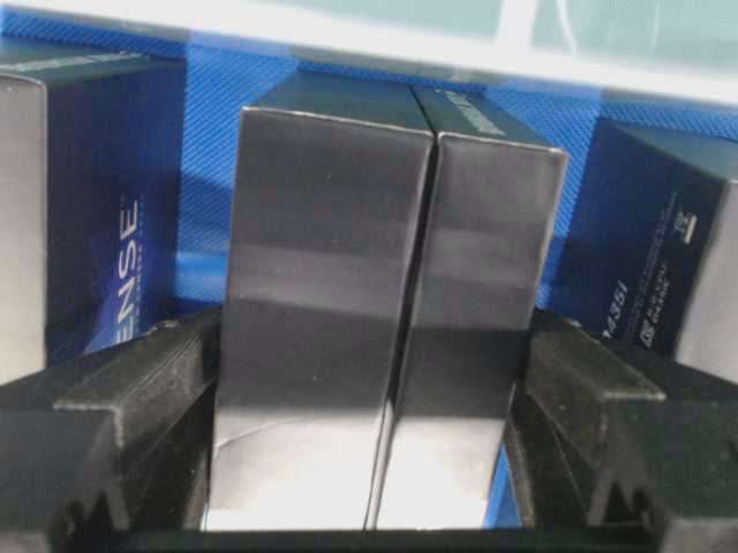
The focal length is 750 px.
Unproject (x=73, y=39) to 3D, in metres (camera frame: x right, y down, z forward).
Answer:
(-0.077, -0.065, 0.197)

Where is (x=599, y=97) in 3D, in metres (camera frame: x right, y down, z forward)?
(0.061, -0.050, 0.195)

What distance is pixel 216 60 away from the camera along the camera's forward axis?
0.653 feet

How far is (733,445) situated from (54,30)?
0.188 meters

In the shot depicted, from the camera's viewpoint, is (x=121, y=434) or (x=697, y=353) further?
(x=697, y=353)

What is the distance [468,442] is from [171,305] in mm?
119

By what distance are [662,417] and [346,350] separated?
56 mm

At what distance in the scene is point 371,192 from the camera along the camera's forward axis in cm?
11.8

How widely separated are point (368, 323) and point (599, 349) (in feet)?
0.122

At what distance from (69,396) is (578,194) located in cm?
15.4

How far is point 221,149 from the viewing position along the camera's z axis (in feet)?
0.678

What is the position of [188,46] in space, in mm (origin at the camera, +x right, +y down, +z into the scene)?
(-47, -64, 198)

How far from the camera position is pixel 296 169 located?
0.117 m

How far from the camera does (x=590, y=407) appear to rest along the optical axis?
0.317ft

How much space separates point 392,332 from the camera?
0.127m

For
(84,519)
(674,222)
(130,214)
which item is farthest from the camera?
(130,214)

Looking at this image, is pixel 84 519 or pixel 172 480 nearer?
pixel 84 519

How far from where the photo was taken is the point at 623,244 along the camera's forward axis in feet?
0.530

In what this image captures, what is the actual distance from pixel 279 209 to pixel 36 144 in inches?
1.70

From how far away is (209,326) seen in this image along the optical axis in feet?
0.431

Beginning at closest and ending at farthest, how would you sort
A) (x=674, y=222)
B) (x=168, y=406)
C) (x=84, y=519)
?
(x=84, y=519) → (x=168, y=406) → (x=674, y=222)

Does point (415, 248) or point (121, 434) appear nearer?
point (121, 434)

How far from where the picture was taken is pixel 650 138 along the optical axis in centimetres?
16.4
